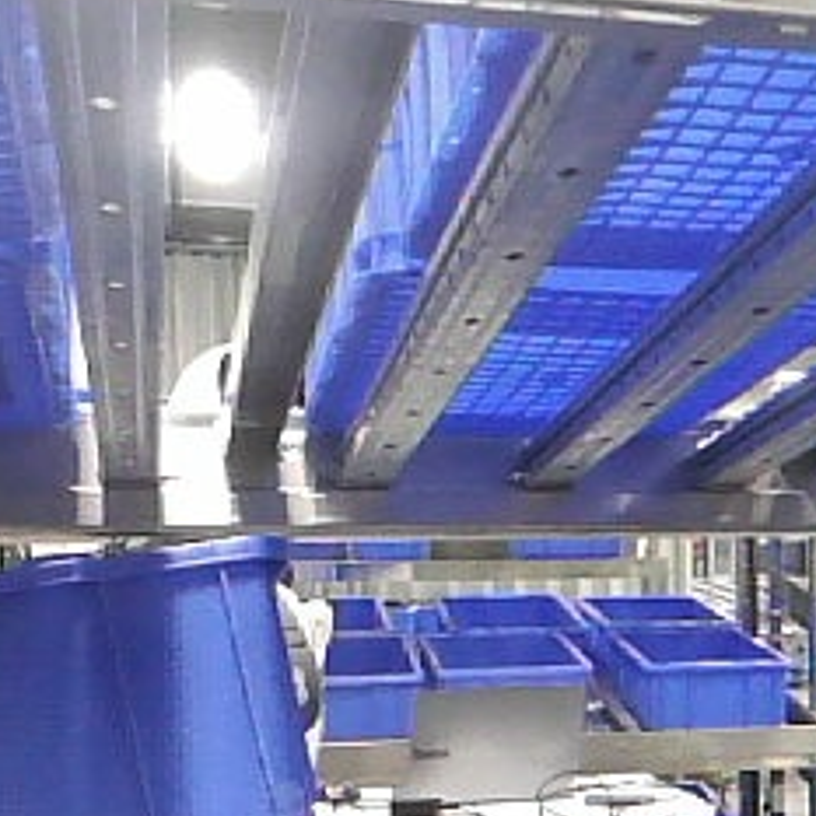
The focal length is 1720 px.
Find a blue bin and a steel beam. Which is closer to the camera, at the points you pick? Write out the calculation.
Blue bin: pixel (15, 768), depth: about 94.2 cm
Steel beam: pixel (593, 92), depth: about 62.2 cm
Comparison: 62.2 < 94.2
Closer: steel beam
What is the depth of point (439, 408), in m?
1.084
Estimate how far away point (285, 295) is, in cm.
94.7
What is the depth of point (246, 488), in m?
1.310
